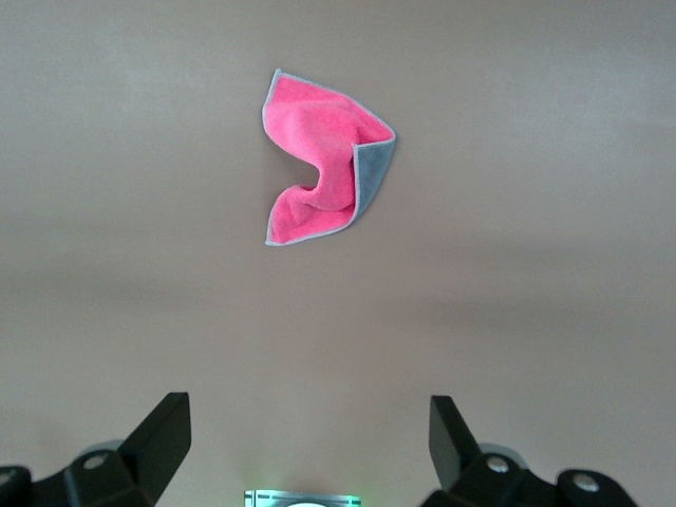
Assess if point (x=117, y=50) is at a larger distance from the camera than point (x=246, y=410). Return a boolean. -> False
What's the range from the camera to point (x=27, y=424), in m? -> 0.650 m.
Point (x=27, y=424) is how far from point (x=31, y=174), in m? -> 0.402 m.
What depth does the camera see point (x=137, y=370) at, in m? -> 0.624 m.
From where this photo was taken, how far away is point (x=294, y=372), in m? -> 0.623 m.
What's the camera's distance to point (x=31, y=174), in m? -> 0.547 m.
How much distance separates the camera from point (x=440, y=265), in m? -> 0.579 m.
